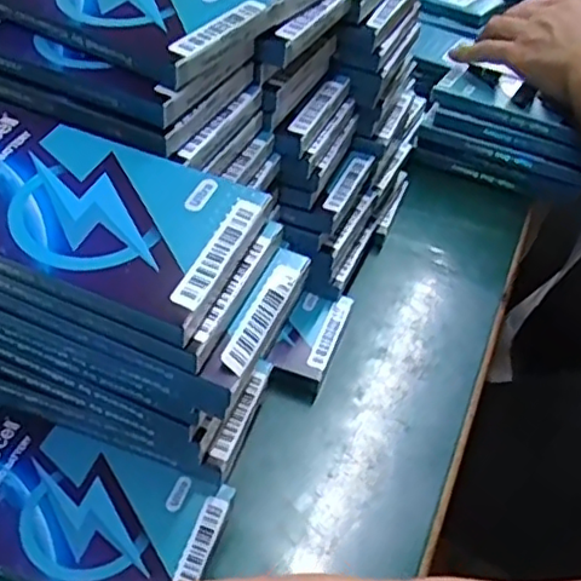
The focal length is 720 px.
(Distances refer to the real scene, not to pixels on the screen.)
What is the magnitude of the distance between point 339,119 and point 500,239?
220 millimetres

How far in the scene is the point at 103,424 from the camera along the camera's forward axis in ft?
1.154

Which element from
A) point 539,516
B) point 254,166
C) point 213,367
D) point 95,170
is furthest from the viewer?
point 539,516

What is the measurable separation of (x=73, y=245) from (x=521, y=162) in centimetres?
42.9

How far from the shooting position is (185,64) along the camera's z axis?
0.980ft

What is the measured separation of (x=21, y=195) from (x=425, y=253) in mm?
336

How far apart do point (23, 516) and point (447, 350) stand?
0.903 feet

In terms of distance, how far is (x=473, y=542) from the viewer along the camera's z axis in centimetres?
67.3

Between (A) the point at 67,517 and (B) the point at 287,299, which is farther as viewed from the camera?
(A) the point at 67,517

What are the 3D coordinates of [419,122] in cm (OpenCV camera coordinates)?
(10.7, -13.9, 60.9)

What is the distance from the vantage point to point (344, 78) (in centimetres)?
43.5

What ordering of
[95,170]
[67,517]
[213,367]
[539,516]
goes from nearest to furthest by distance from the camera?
[213,367] < [95,170] < [67,517] < [539,516]

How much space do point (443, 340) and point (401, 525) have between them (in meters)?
0.148

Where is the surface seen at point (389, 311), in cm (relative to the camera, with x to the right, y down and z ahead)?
(6.6, 1.4, 49.0)

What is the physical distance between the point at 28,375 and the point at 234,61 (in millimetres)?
182

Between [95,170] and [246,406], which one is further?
[246,406]

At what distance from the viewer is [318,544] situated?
14.00 inches

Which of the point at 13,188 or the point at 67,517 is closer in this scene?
the point at 13,188

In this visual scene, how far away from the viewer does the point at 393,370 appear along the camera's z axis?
0.448m

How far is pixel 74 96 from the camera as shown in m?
0.319

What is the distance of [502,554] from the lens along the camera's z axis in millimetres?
665

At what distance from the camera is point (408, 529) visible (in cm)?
36.4

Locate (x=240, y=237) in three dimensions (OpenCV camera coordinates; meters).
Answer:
(-0.020, -0.020, 0.281)
